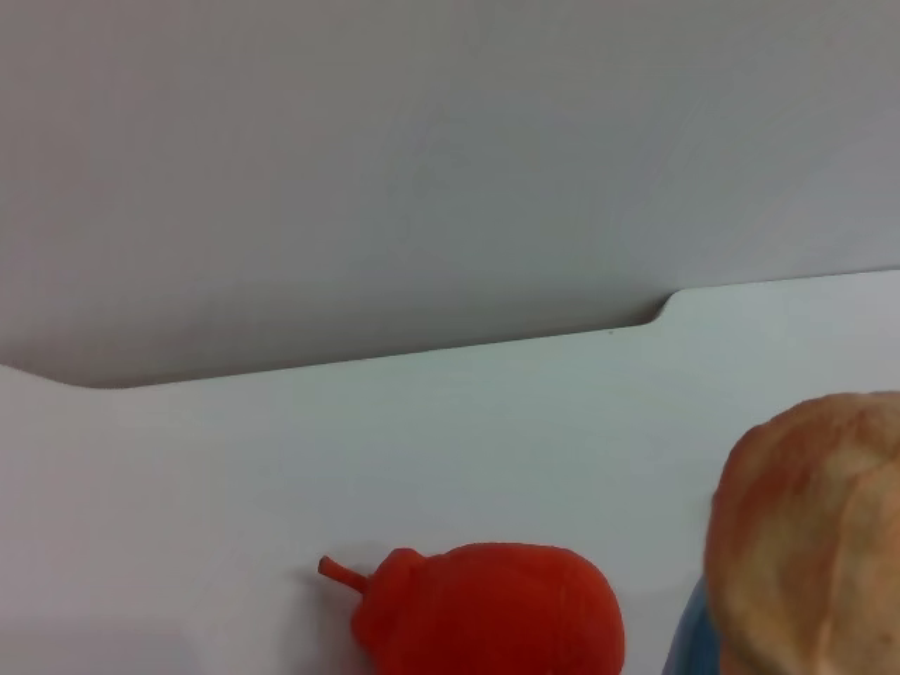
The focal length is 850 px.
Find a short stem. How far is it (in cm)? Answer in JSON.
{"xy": [342, 573], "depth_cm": 29.8}
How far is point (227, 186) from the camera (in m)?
0.305
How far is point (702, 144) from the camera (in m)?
0.412
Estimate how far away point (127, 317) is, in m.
0.335
